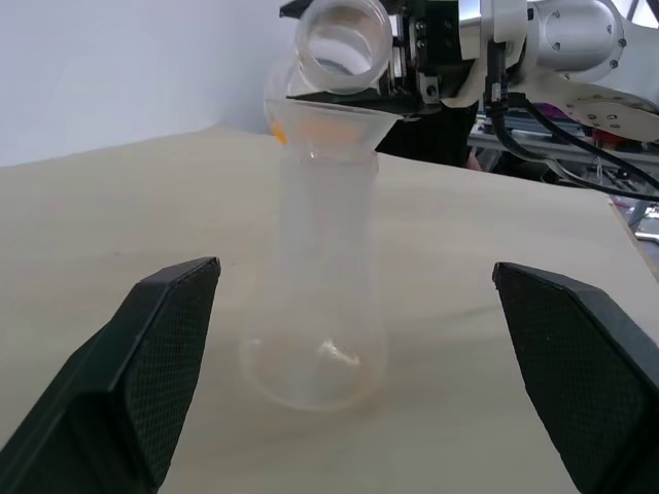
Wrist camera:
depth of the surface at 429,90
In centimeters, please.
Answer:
22.9
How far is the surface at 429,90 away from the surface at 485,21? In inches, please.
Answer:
1.7
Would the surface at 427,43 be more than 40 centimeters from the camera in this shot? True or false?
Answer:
False
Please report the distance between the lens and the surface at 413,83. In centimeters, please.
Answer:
22.9
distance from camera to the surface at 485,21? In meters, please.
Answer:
0.210
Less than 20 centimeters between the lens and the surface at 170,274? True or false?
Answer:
True
